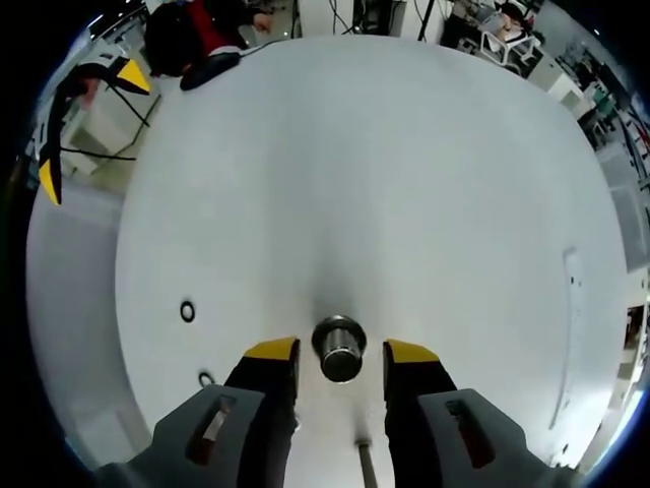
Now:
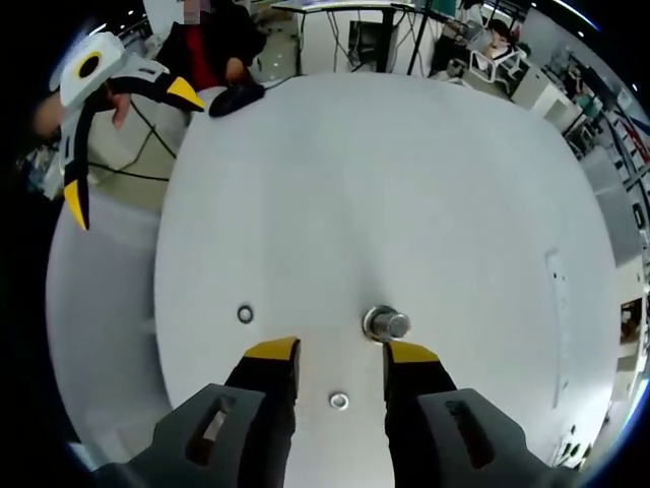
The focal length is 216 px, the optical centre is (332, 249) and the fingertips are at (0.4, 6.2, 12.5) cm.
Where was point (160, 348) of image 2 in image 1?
[121, 340]
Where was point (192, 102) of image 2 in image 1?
[138, 85]
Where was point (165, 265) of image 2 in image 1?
[126, 255]
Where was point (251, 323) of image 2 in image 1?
[193, 321]
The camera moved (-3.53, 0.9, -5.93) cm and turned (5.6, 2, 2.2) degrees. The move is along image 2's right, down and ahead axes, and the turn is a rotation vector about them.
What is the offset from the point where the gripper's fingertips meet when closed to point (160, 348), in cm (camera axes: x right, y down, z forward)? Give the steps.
Match in image 1: (121, 340)
Lens distortion: too large to triangulate
Estimated depth: about 18.1 cm
Right of the camera: about -21.0 cm
Down from the camera: about 12.1 cm
From the fingertips = (right, down, depth) - fingertips = (-21.0, 12.1, 18.1) - (0.4, 6.2, 12.5) = (-21.4, 5.9, 5.6) cm
Would closing now pinch that exact spot? no
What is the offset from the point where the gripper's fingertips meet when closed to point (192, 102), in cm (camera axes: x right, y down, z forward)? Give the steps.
Match in image 1: (138, 85)
Lens distortion: too large to triangulate
Estimated depth: about 13.4 cm
Right of the camera: about -13.0 cm
Down from the camera: about -13.7 cm
From the fingertips = (right, down, depth) - fingertips = (-13.0, -13.7, 13.4) - (0.4, 6.2, 12.5) = (-13.4, -19.9, 0.9) cm
Would closing now pinch that exact spot? no
